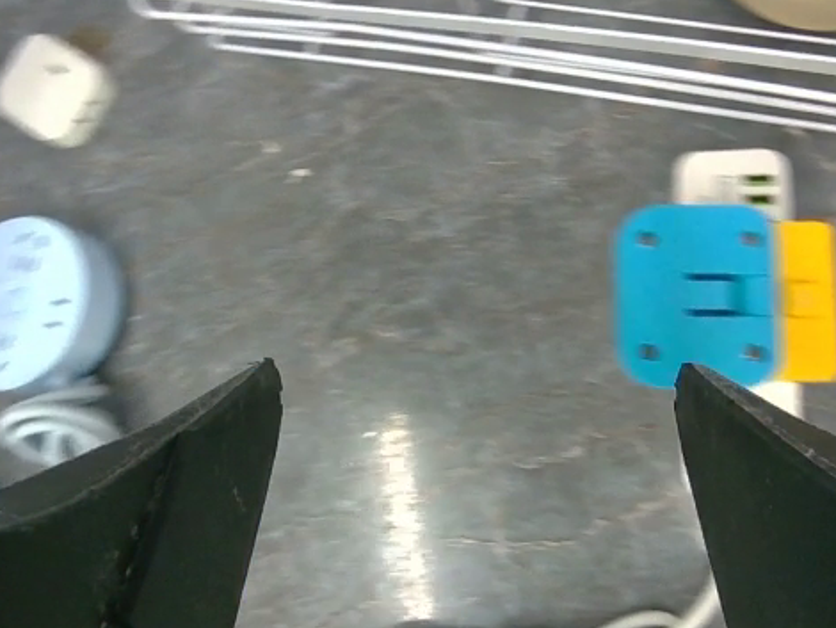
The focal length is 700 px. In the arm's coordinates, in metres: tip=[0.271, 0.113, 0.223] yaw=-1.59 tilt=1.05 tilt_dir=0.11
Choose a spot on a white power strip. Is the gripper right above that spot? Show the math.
White power strip: at (751, 177)
Where the gripper would land: (573, 396)
Error right in the picture ≈ 0.087 m
Error up in the picture ≈ 0.098 m
Picture right, in the arm's axes = (cos(yaw), sin(yaw)) = (cos(-1.59), sin(-1.59)) = (-0.019, -1.000)
Picture up, in the arm's axes = (-sin(yaw), cos(yaw)) = (1.000, -0.019)
Move = error right · picture right + error up · picture up = 0.087 · (-0.019, -1.000) + 0.098 · (1.000, -0.019) = (0.096, -0.089) m
Target = tip + move = (0.271, 0.113) + (0.096, -0.089) = (0.367, 0.024) m
Length of the move = √(0.096² + (-0.089)²) = 0.131 m
Lined up (within 0.02 m)? 0.131 ≥ 0.02, so no
